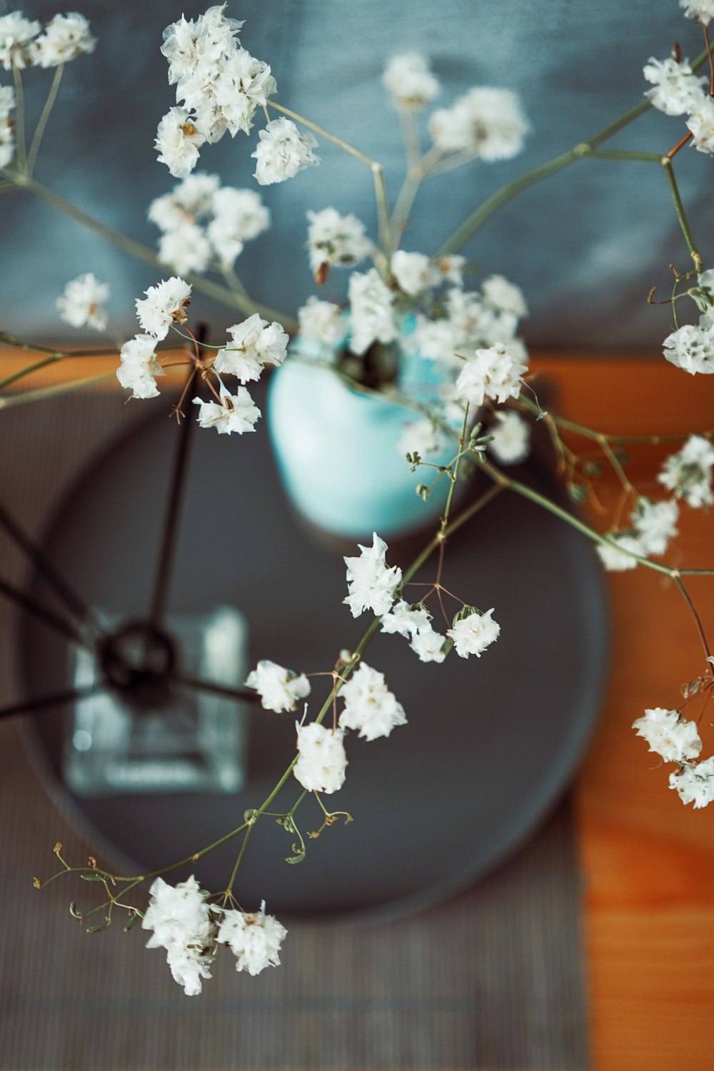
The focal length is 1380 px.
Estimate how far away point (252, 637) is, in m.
0.673
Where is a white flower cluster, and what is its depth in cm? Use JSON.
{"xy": [208, 87], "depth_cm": 39.3}
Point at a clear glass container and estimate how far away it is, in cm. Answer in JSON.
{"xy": [160, 707], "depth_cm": 61.9}
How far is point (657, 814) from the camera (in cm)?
68.0
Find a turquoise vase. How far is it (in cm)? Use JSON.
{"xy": [347, 455], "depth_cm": 55.8}
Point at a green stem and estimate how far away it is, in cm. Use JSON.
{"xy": [567, 516], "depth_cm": 42.0}
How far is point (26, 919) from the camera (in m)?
0.680
